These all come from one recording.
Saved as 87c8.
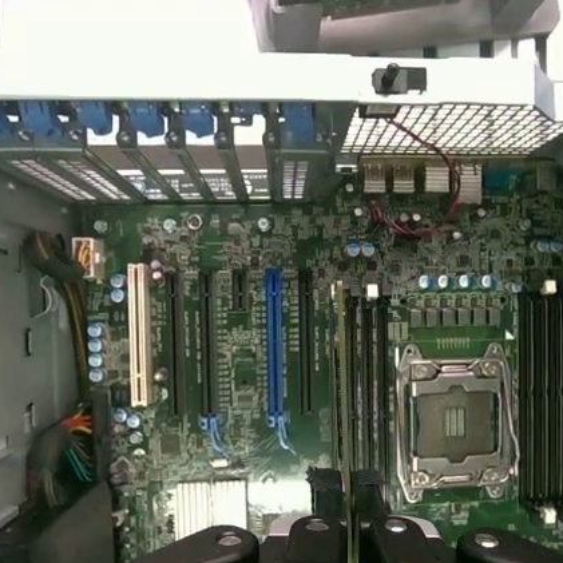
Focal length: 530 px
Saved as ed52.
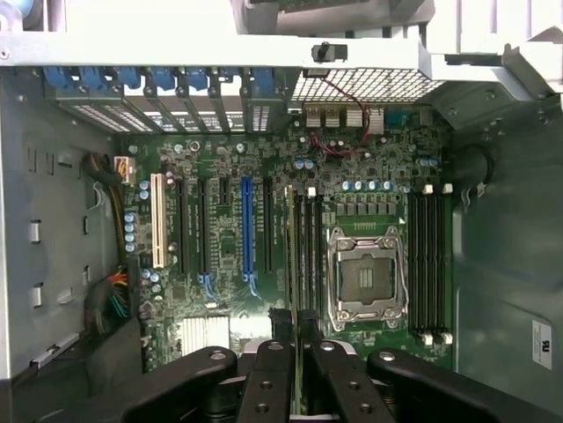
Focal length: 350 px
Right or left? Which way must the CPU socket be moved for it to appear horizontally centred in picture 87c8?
left

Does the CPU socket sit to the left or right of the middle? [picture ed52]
right

